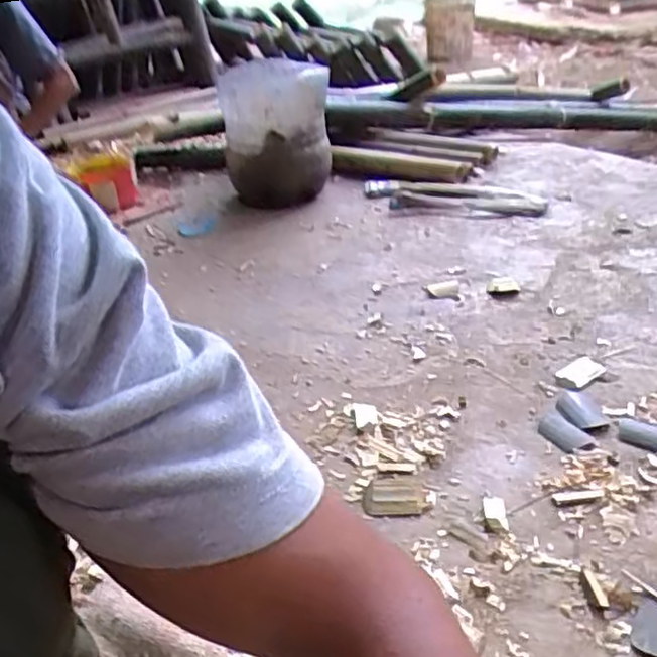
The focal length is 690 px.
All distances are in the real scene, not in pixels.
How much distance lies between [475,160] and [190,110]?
0.749 metres

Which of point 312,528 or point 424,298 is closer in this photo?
point 312,528

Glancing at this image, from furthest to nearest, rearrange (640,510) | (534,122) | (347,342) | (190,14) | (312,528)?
(190,14) → (534,122) → (347,342) → (640,510) → (312,528)

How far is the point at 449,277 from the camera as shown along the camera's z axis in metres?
1.165

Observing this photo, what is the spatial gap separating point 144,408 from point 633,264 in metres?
1.115

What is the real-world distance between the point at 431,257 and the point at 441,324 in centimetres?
23.1

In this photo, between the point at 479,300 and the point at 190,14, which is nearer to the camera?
the point at 479,300

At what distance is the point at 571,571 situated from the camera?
64.2cm

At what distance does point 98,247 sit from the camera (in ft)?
0.660

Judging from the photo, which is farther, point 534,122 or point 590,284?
point 534,122

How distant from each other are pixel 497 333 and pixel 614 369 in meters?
0.171

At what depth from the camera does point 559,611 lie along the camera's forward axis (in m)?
0.613

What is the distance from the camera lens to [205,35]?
7.370 feet

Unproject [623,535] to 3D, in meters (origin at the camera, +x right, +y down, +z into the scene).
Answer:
(0.287, 0.202, 0.672)

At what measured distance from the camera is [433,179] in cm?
146.2

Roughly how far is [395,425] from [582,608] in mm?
304

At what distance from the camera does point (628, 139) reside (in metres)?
2.075

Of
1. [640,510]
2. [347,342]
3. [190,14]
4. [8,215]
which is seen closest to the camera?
[8,215]

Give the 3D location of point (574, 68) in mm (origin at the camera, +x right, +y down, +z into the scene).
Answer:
(936, -990, 2620)

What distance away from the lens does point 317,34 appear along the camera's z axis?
2.476m

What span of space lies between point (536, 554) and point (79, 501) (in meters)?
0.566

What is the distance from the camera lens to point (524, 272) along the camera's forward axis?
3.852ft

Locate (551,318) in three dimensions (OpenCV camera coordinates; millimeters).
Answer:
(332, -14, 1025)
